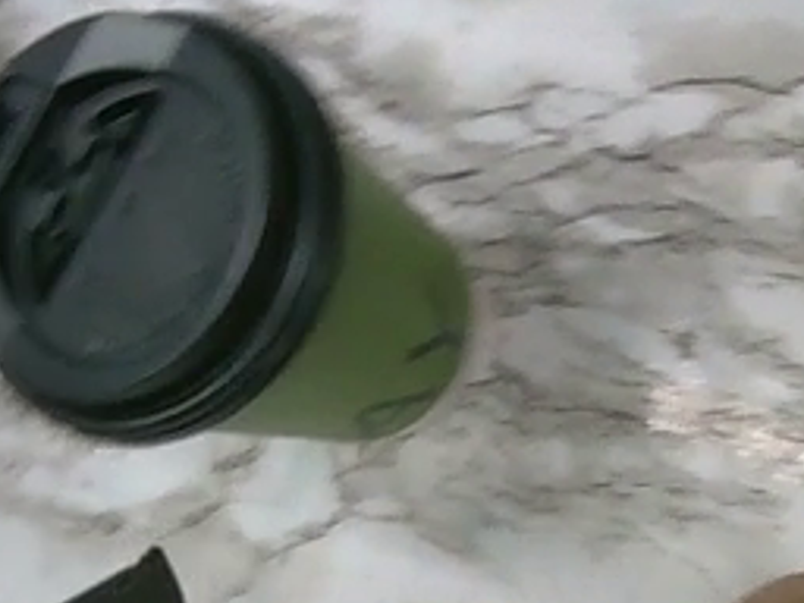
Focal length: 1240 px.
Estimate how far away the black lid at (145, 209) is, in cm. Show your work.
Actual span ~ 8.2 cm
Opposite edges: (46, 408), (235, 32)
Span in the image = sqrt((235 - 46)**2 + (408 - 32)**2) = 421 px
Distance = focal length * actual span / span in the image = 1240 * 8.2 / 421 = 24.2 cm
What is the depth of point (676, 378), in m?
0.32
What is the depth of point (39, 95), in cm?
24.8
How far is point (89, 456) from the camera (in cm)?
38.2
